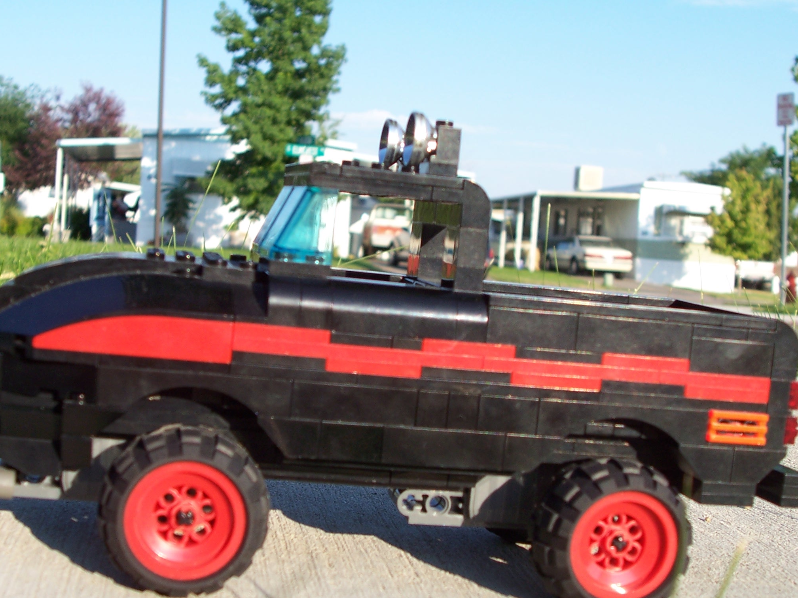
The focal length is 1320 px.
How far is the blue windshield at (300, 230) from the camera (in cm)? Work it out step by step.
Edge pixels: (253, 241), (332, 241)
Real size: about 2.1 cm
Size in pixels = 332 - 253 = 79 px
Distance = focal length * real size / size in pixels = 1320 * 2.1 / 79 = 35.1 cm
